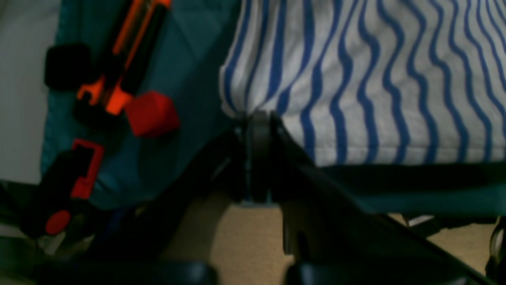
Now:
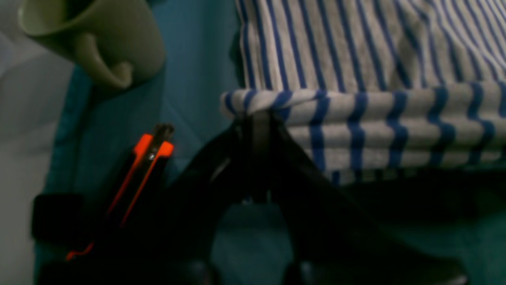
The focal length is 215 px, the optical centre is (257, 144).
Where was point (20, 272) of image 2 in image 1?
[42, 117]
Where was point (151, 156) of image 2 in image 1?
[148, 6]
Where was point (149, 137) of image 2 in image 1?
out of view
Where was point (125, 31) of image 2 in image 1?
out of view
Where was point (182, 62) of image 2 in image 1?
out of view
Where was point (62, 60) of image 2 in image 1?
out of view
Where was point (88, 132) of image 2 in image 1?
out of view
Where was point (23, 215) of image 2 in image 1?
[38, 70]
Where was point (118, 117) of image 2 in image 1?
out of view
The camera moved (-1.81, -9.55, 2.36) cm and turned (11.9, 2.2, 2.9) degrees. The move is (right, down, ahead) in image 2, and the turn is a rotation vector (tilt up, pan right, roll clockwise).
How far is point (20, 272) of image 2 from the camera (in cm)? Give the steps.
Match in image 1: (42, 117)
Lens distortion: too large to triangulate
Estimated depth ≈ 20.4 cm
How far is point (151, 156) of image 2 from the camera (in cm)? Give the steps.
Match in image 1: (148, 6)
Lens distortion: small
With the camera's turn undone = (148, 6) rotated by (-11.9, -2.2, -2.9) degrees = (144, 66)
Disparity in y = 66 - 156 = -90 px
Pixels from centre = 66 - 144 = -78 px
Depth = (focal length · move down - pixels from centre · move ahead) / disparity = (215 · (-9.55) - (-78) · 2.36) / (-90) = (-2053.25 - (-184.08)) / (-90) = -1869.17 / (-90) = 20.8 cm
